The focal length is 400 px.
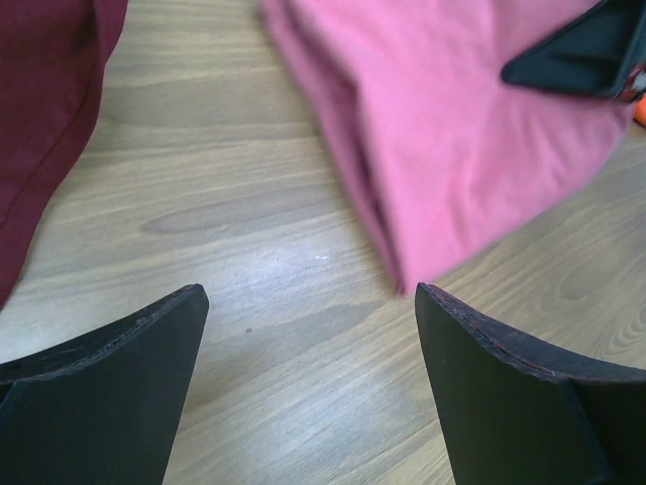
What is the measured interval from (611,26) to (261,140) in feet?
0.824

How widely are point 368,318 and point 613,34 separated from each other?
0.256 meters

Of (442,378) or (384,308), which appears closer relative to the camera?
(442,378)

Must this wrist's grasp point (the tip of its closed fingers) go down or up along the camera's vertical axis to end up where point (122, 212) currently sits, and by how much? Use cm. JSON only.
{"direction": "up", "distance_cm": 3.4}

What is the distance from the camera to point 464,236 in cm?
29.7

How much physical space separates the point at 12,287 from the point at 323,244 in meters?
0.157

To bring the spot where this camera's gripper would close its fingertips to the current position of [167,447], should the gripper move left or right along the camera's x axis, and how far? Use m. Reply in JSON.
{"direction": "left", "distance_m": 0.041}

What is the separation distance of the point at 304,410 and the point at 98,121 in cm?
18.8

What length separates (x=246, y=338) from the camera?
21.2 cm

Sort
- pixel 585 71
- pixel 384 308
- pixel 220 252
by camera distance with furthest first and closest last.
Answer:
pixel 585 71 → pixel 384 308 → pixel 220 252

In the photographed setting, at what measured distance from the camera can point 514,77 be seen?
0.306 meters

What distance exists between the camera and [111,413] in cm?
8.5

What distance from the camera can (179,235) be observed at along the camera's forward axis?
207 millimetres

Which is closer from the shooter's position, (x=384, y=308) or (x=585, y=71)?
(x=384, y=308)

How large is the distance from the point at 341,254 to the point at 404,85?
14.3cm

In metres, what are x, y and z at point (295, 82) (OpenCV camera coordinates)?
(-0.021, -0.113, 0.268)

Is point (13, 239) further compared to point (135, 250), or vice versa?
point (135, 250)

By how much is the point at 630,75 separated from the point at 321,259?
0.241m

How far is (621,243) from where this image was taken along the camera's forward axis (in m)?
0.433

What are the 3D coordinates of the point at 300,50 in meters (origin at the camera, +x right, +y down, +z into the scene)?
(-0.018, -0.137, 0.273)

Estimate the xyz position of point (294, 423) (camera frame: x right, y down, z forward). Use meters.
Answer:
(-0.017, 0.095, 0.213)

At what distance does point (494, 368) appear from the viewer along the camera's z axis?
8.3cm

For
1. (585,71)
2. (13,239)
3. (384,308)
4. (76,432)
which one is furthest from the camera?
(585,71)

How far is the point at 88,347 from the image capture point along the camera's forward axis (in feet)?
0.286

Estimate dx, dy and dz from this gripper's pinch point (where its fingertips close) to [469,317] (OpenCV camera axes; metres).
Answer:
(0.044, 0.002, -0.045)

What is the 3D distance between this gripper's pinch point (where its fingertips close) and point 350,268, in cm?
10.7

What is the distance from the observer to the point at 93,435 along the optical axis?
0.258 ft
